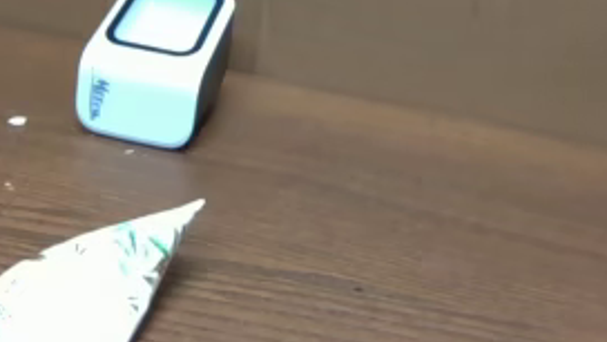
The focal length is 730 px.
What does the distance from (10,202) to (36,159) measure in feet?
0.178

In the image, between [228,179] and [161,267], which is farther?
[228,179]

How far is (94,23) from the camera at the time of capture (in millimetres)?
674

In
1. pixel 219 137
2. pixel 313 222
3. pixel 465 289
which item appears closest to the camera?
pixel 465 289

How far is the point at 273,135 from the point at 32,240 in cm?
21.0

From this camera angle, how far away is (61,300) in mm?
319

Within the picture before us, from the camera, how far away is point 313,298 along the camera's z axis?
0.402m

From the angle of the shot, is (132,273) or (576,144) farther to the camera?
(576,144)

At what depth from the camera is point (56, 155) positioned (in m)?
0.491

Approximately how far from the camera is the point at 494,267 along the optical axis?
450mm

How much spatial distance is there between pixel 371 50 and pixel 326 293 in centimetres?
28.6

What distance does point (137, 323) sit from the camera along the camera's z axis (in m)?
0.346

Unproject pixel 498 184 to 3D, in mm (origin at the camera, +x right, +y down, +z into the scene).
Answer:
(143, 9, 541)

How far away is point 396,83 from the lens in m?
0.639

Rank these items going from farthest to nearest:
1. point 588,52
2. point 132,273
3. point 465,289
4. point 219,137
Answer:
point 588,52
point 219,137
point 465,289
point 132,273

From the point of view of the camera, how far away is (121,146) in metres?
0.513

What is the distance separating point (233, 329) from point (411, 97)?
1.095 feet

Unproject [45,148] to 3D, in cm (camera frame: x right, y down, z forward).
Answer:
(-17.9, -1.6, 49.5)

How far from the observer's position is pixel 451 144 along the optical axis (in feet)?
1.937

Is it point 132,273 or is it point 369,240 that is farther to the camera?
point 369,240

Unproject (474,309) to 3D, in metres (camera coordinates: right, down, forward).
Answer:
(0.094, 0.076, 0.414)

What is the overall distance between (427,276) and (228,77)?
294mm

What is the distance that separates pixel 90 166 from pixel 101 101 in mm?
52
